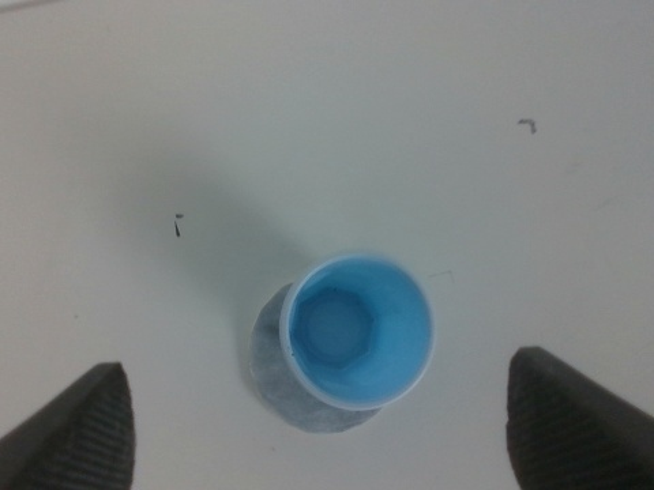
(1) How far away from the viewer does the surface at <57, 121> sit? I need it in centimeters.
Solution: 34.3
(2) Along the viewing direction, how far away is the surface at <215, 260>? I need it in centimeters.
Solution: 34.7
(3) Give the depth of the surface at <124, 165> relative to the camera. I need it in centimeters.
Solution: 34.6
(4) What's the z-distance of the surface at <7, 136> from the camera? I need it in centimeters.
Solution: 33.7
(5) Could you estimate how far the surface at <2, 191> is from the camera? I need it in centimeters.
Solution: 33.3
